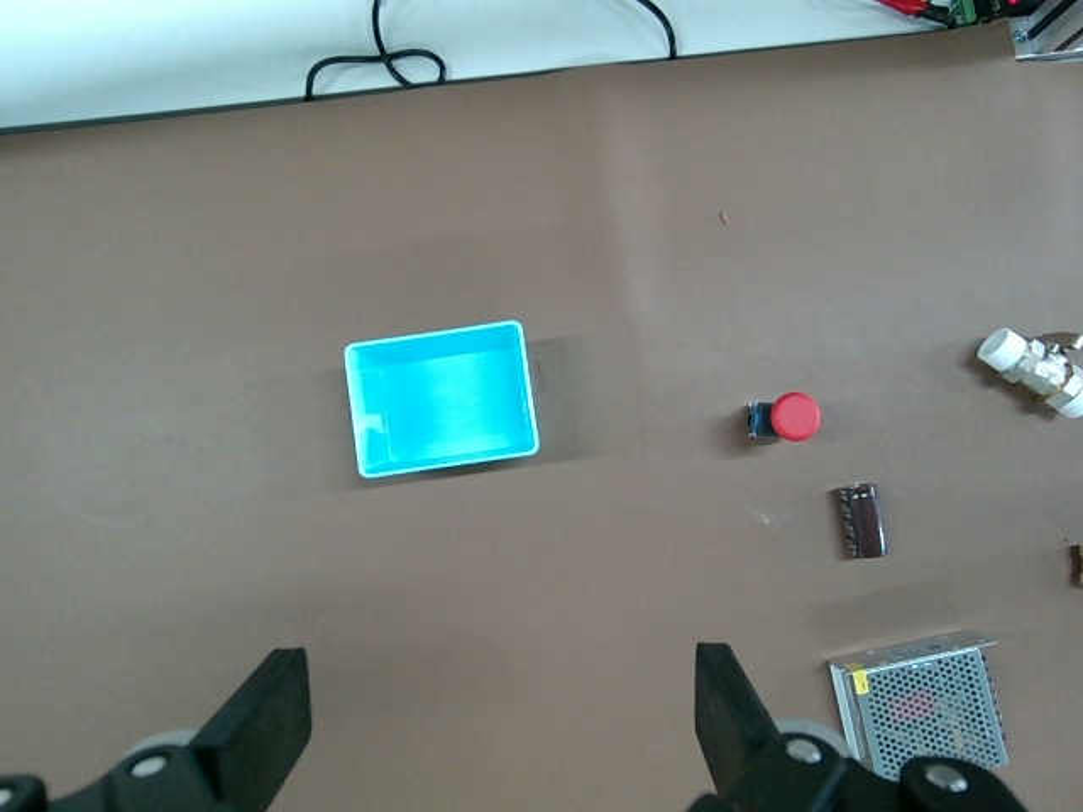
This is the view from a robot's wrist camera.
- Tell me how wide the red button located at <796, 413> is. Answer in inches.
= 1.5
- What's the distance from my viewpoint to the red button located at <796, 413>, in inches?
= 20.1
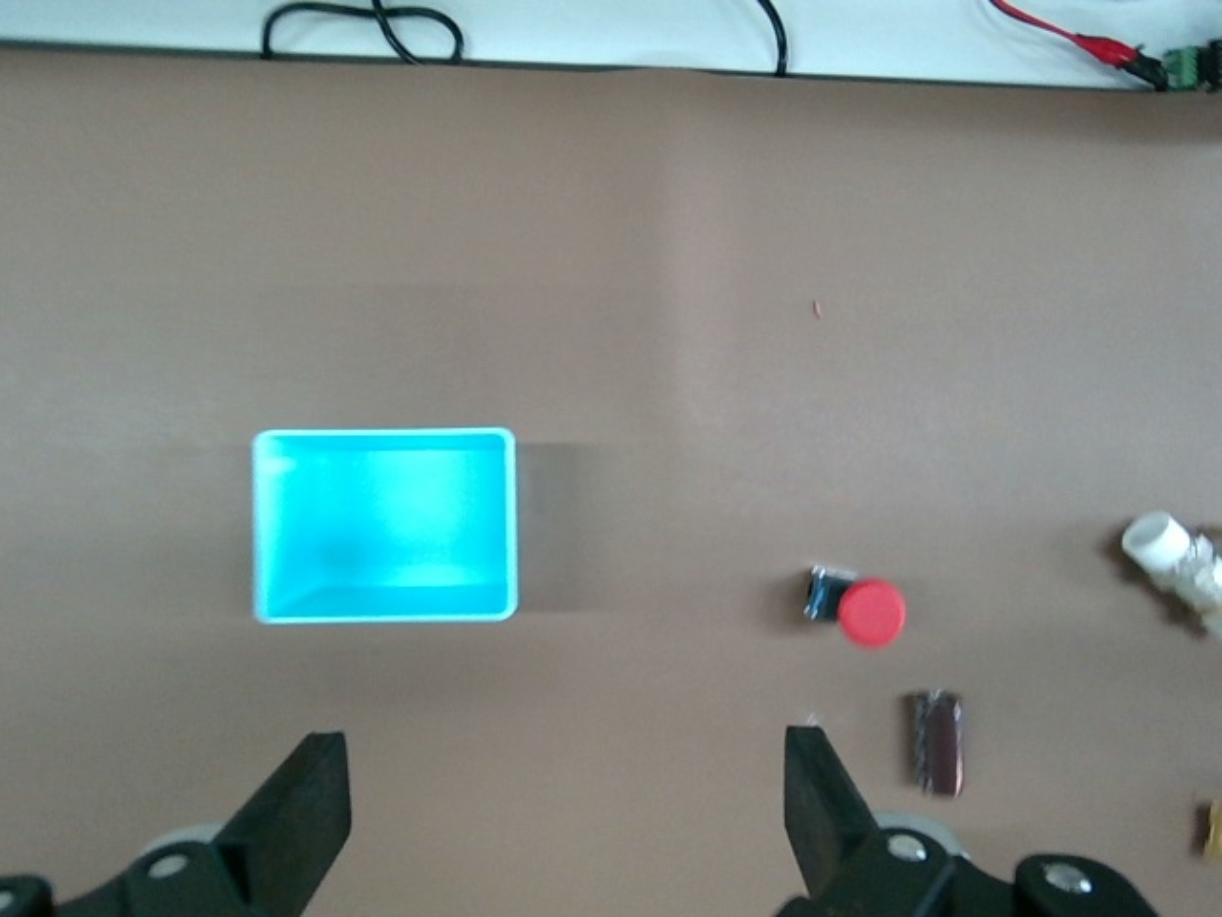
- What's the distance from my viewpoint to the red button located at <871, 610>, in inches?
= 16.4
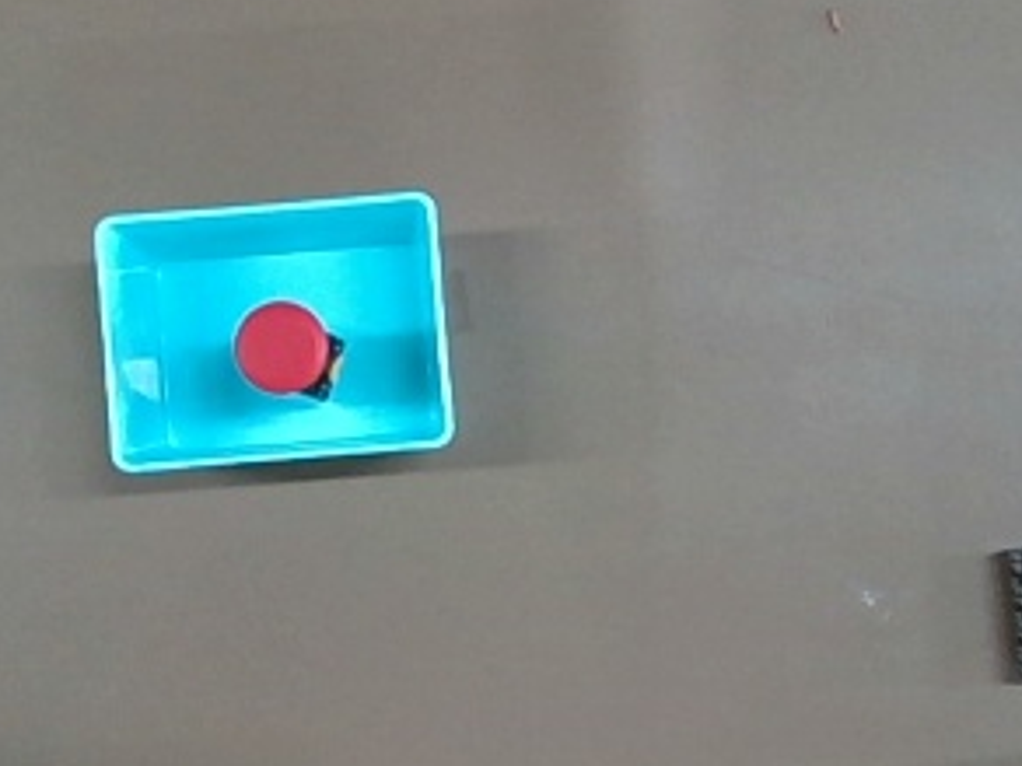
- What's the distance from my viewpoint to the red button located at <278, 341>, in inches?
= 22.1
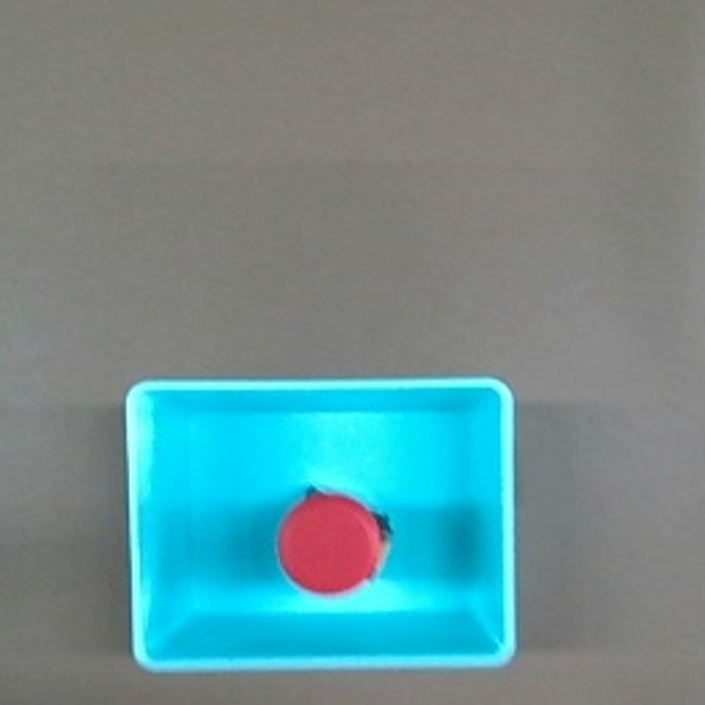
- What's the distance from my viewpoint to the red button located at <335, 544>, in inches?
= 15.1
